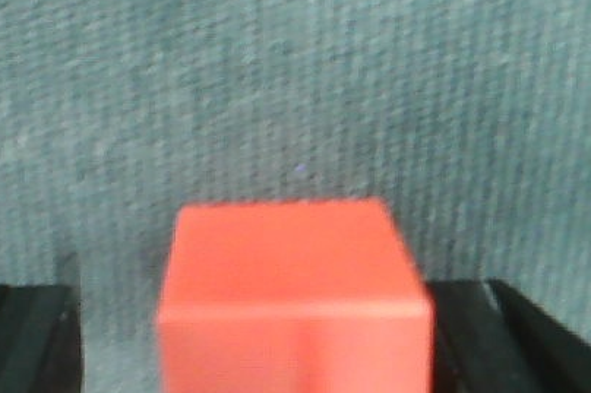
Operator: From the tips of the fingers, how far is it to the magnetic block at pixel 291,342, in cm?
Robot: Distance is 3cm.
